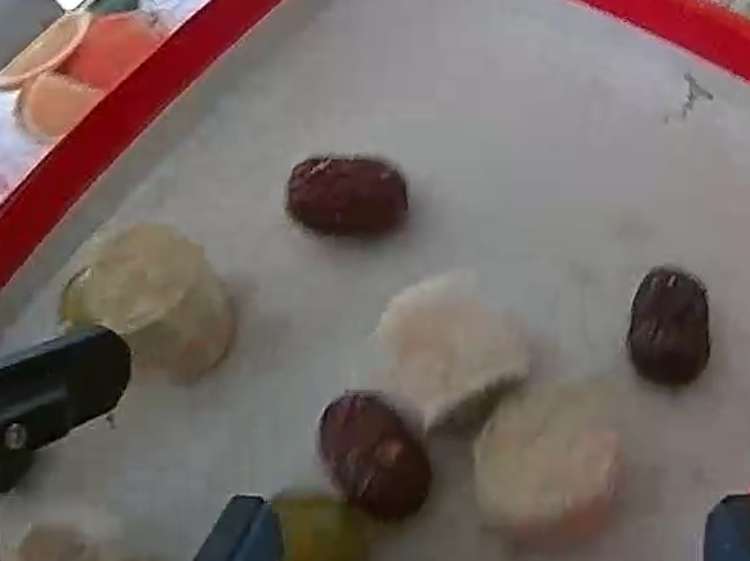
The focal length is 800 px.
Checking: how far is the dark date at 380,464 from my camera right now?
Approximately 15.7 cm.

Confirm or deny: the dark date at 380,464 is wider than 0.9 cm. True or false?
true

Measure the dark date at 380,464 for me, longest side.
It's 2.9 cm long.

